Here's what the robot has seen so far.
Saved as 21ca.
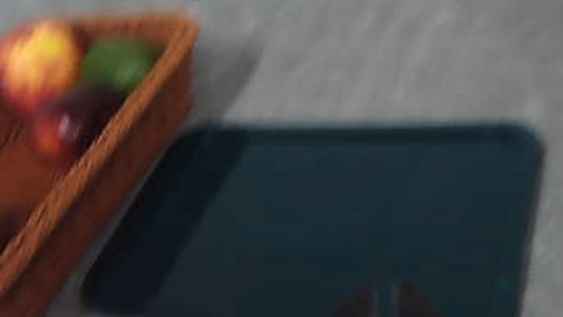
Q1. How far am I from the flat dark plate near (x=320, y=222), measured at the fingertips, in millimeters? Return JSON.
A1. {"result_mm": 332}

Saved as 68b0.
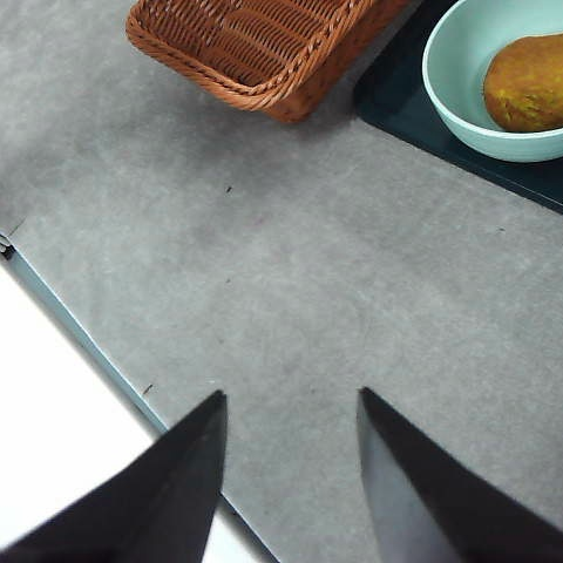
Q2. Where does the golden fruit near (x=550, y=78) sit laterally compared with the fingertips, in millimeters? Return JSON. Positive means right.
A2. {"right_mm": 141}

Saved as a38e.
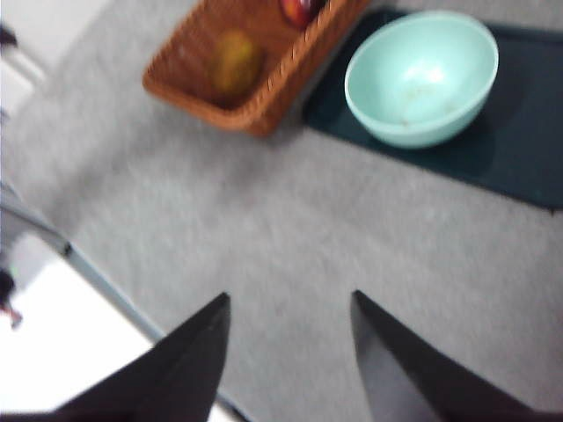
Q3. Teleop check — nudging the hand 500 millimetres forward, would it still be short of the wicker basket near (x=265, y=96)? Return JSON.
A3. {"result": false}

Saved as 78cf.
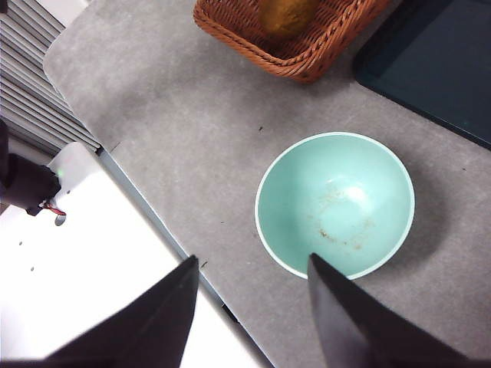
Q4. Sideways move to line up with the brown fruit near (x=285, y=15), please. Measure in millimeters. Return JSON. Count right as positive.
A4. {"right_mm": 36}

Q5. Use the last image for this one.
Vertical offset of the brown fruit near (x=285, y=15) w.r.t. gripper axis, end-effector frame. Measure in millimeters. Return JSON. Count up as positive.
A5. {"up_mm": 104}

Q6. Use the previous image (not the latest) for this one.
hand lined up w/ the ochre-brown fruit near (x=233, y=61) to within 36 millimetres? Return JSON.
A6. {"result": false}

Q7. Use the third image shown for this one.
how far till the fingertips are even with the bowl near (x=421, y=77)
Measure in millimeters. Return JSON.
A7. {"result_mm": 301}

